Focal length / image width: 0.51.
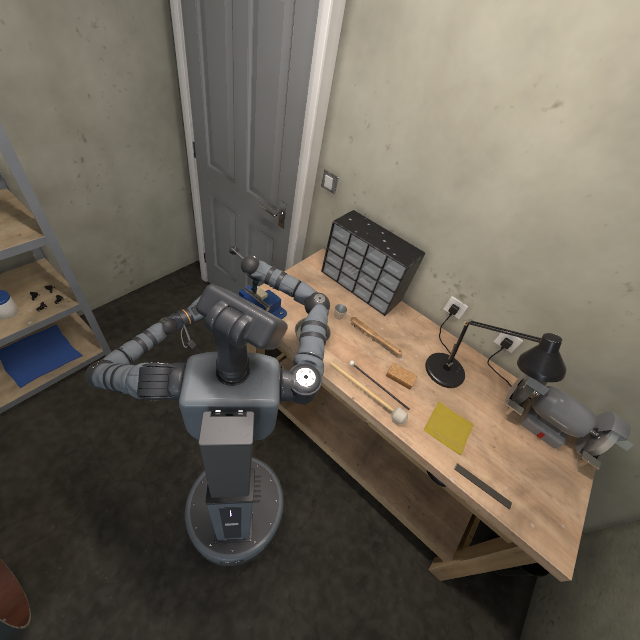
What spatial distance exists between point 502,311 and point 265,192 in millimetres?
1273

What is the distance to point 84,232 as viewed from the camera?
2.041m

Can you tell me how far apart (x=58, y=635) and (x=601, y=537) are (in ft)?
7.778

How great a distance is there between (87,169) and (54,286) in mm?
658

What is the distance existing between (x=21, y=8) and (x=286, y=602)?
106.90 inches

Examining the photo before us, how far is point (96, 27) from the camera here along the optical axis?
154.6 cm

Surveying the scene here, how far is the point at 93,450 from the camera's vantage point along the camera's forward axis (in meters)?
1.818

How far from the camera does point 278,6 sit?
4.075 feet

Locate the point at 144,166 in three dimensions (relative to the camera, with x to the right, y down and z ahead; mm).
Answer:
(-1072, -937, 2086)

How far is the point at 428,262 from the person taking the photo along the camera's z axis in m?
1.495

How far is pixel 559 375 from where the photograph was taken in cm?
104.0

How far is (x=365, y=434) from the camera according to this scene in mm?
1881

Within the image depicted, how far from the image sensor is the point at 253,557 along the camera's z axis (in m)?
1.556

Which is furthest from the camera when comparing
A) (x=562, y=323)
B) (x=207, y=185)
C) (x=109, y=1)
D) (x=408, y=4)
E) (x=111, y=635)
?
(x=207, y=185)

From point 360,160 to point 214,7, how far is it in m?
0.870

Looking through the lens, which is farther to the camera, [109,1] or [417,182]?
[109,1]

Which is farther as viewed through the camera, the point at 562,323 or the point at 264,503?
the point at 264,503

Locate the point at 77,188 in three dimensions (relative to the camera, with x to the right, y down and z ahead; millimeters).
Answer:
(-1329, -721, 1872)

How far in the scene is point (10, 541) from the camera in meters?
1.522

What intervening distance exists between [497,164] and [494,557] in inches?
56.20

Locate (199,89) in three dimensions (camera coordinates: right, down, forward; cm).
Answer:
(-60.5, -115.7, 171.4)

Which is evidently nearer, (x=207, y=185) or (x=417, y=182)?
(x=417, y=182)

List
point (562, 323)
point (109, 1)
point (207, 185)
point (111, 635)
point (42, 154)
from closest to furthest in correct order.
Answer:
point (562, 323)
point (111, 635)
point (109, 1)
point (42, 154)
point (207, 185)
